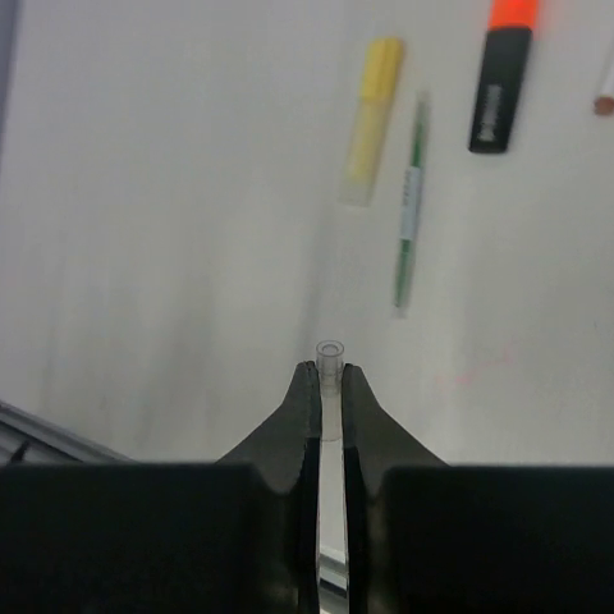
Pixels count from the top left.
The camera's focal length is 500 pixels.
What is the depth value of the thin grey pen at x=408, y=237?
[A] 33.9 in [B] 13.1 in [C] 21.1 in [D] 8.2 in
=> B
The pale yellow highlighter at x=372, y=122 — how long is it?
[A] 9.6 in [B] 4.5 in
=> B
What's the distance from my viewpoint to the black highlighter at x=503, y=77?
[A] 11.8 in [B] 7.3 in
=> A
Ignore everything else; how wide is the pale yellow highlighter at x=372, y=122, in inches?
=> 0.9 in
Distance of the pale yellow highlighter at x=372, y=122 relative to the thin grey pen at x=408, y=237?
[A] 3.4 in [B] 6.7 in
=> A
